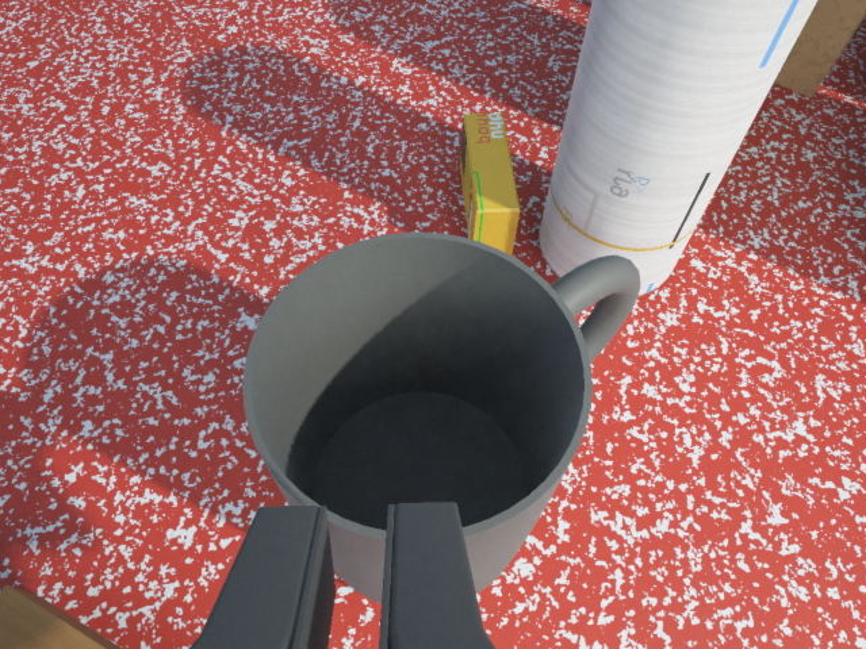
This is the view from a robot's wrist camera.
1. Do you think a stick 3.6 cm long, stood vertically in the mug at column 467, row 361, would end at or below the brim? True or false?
True.
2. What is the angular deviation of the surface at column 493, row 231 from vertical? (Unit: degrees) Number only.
0
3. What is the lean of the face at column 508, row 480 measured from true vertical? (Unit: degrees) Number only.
90
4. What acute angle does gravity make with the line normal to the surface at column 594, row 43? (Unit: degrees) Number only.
90
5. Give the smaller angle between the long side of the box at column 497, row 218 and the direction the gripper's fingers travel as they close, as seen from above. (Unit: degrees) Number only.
88
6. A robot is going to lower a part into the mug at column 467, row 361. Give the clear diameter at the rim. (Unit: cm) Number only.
6.7
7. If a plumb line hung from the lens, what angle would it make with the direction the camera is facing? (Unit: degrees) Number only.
32
